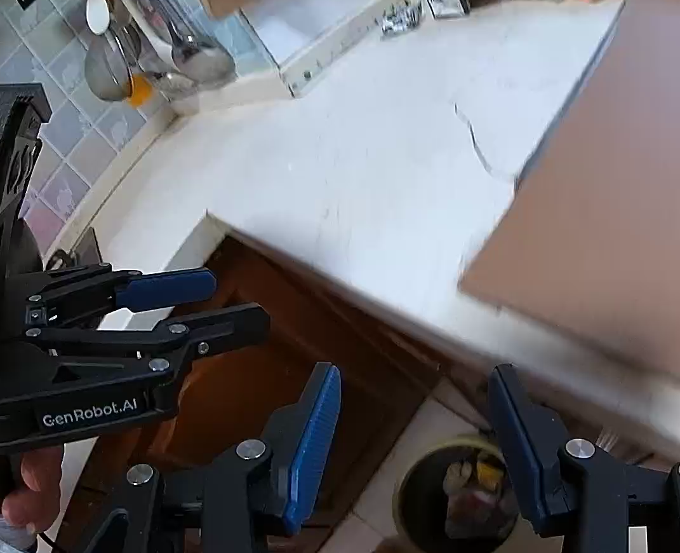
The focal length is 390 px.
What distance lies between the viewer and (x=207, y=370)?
524 millimetres

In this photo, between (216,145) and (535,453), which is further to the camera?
(216,145)

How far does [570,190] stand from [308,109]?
0.330 metres

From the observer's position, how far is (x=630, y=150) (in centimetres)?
15.9

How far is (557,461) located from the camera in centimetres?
6.9

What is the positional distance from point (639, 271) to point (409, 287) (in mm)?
121

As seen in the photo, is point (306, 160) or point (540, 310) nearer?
point (540, 310)

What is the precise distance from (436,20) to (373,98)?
19.4cm

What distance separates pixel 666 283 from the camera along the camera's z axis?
0.122m

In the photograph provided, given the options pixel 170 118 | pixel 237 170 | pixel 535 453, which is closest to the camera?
pixel 535 453

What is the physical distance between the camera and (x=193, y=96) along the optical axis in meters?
0.674

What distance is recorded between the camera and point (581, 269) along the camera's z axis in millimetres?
147

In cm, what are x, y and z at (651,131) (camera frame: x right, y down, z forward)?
(16.9, -8.2, 15.7)

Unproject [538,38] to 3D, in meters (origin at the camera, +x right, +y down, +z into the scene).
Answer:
(0.182, -0.232, 0.294)

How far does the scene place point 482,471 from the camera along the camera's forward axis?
681 mm

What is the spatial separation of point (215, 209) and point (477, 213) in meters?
0.281

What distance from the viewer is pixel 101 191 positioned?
79.8 cm

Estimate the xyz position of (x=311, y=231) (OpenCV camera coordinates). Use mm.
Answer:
(-21, -33, 289)

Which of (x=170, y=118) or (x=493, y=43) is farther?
(x=170, y=118)

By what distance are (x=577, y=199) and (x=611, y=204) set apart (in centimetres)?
1.8

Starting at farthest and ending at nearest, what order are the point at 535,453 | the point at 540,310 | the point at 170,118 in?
the point at 170,118, the point at 540,310, the point at 535,453

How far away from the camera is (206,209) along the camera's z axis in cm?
41.5

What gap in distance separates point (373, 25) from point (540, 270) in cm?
51.2
